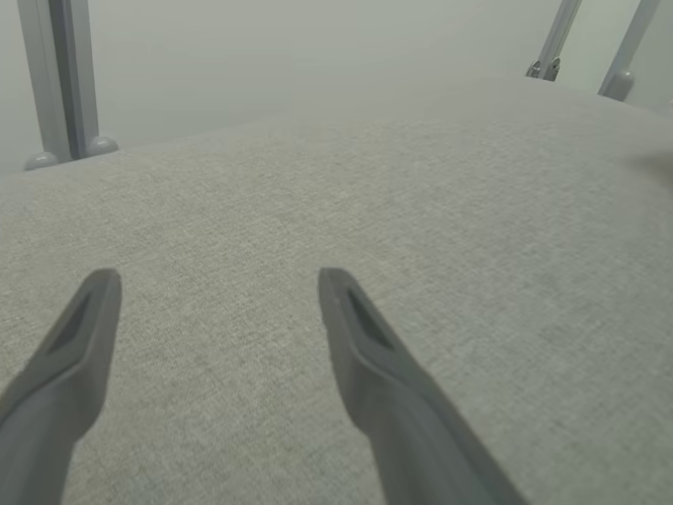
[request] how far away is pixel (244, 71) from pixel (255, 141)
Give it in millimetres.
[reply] 381 millimetres.
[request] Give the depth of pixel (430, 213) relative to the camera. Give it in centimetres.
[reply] 26.5 centimetres.
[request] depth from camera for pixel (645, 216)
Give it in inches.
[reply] 12.0 inches.
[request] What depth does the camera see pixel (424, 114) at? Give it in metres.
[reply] 0.408 metres.
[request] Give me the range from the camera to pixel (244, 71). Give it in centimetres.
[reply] 65.1 centimetres.
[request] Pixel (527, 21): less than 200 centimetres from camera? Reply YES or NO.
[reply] YES.
